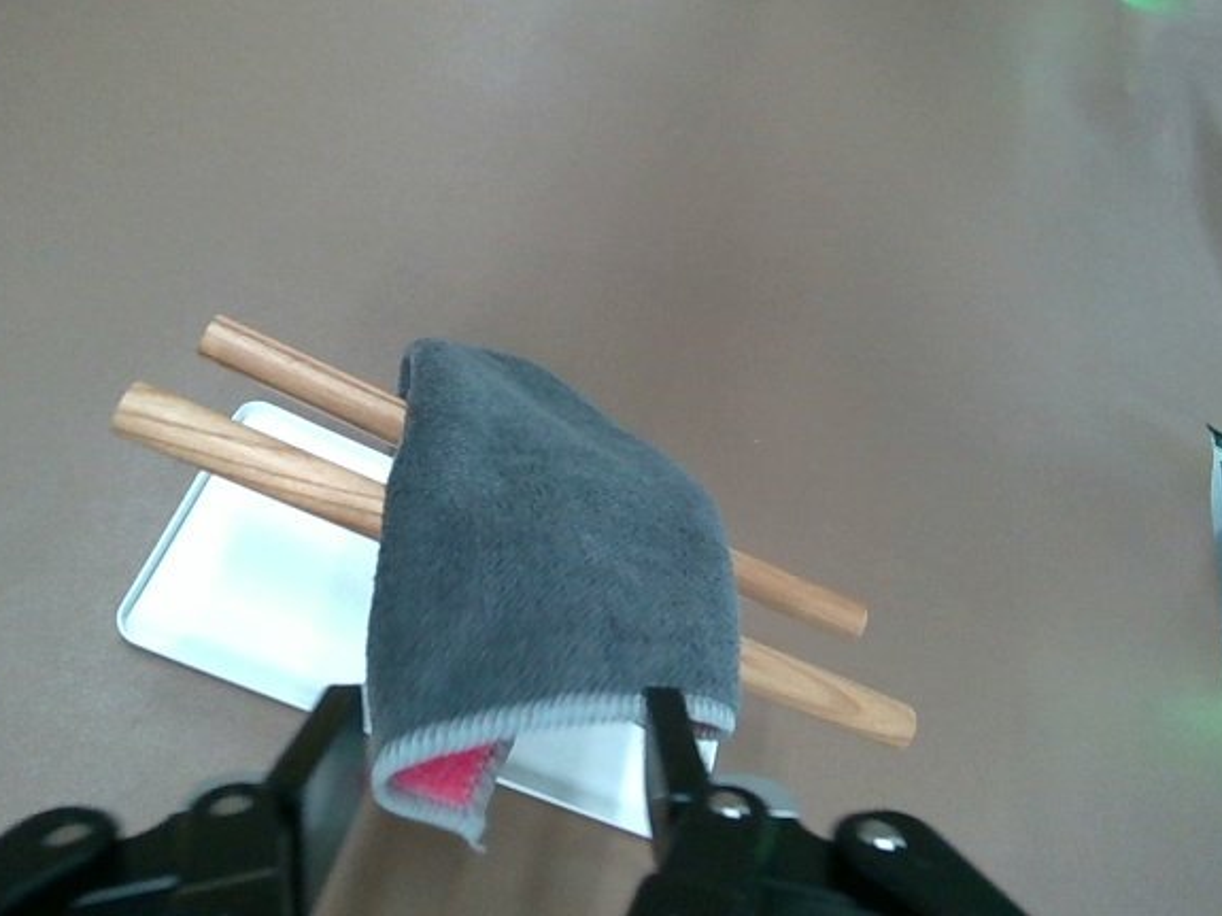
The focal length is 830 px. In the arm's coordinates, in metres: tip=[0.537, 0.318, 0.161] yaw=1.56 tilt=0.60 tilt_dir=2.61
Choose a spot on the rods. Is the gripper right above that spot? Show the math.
Rods: at (277, 458)
Where the gripper would land: (498, 728)
Error right in the image ≈ -0.051 m
Error up in the image ≈ 0.067 m
Image right, in the arm's axes = (cos(yaw), sin(yaw)) = (cos(1.56), sin(1.56)) = (0.011, 1.000)
Image up, in the arm's axes = (-sin(yaw), cos(yaw)) = (-1.000, 0.011)
Move = error right × image right + error up × image up = -0.051 × (0.011, 1.000) + 0.067 × (-1.000, 0.011) = (-0.068, -0.050) m
Goal = tip + move = (0.537, 0.318) + (-0.068, -0.050) = (0.469, 0.268) m
Length of the move = √((-0.068)² + (-0.050)²) = 0.084 m
Lined up (within 0.02 m)? 0.084 ≥ 0.02, so no
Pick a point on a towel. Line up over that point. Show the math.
Towel: at (551, 557)
Where the gripper would land: (498, 728)
Error right in the image ≈ 0.015 m
Error up in the image ≈ 0.039 m
Image right, in the arm's axes = (cos(yaw), sin(yaw)) = (cos(1.56), sin(1.56)) = (0.011, 1.000)
Image up, in the arm's axes = (-sin(yaw), cos(yaw)) = (-1.000, 0.011)
Move = error right × image right + error up × image up = 0.015 × (0.011, 1.000) + 0.039 × (-1.000, 0.011) = (-0.039, 0.015) m
Goal = tip + move = (0.537, 0.318) + (-0.039, 0.015) = (0.498, 0.333) m
Length of the move = √((-0.039)² + 0.015²) = 0.042 m
Already lined up (within 0.02 m)? 0.042 ≥ 0.02, so no
